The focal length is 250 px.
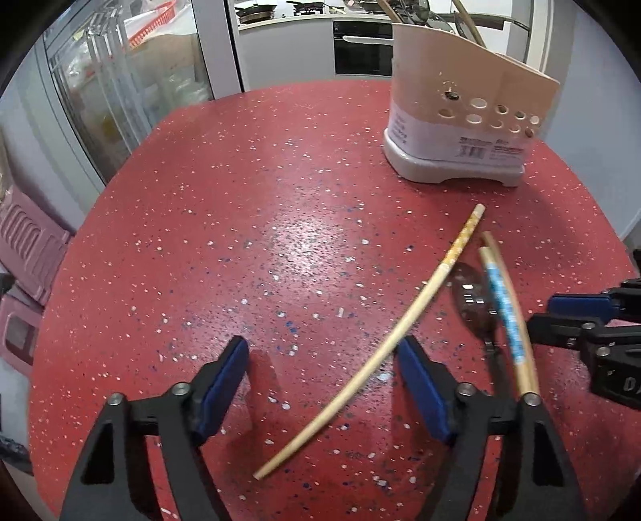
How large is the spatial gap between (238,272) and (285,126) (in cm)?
21.1

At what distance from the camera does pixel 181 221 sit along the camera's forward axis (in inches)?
7.31

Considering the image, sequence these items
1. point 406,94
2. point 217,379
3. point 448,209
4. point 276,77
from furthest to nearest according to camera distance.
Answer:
1. point 276,77
2. point 448,209
3. point 406,94
4. point 217,379

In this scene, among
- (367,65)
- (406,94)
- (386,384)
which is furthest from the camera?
(367,65)

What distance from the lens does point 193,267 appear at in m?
0.16

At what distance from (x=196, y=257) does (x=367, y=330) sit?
0.13 m

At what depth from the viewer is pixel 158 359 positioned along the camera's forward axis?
123 millimetres

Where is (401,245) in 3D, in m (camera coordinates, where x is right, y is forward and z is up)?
(0.052, 0.157, 0.019)

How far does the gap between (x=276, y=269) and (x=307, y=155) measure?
13.1 cm

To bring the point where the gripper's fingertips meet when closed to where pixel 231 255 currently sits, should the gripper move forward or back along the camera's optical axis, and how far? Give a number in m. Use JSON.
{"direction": "forward", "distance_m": 0.031}

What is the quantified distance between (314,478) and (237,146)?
30.7 cm

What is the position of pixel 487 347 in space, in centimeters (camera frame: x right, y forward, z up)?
(9.5, 11.5, -4.3)

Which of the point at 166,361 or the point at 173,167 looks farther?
the point at 173,167

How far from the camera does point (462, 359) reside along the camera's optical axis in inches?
4.51

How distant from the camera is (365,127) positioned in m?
0.25

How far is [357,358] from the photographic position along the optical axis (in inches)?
4.77

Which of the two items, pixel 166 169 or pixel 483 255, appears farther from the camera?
pixel 166 169

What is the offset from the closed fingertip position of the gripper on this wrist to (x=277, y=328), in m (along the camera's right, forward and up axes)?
(-0.025, 0.002, 0.004)

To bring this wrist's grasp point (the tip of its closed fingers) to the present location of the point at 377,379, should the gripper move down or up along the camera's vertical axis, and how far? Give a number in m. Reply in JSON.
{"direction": "down", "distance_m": 0.019}

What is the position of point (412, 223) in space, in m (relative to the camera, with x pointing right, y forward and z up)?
(0.064, 0.166, 0.036)

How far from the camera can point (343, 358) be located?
0.12 meters

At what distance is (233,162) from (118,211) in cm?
15.6

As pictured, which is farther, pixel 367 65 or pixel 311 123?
pixel 367 65

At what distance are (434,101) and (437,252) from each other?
0.351 feet

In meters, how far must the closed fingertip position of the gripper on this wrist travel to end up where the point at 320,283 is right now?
0.03

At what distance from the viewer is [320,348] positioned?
125 millimetres

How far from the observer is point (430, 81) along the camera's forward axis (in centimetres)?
11.4
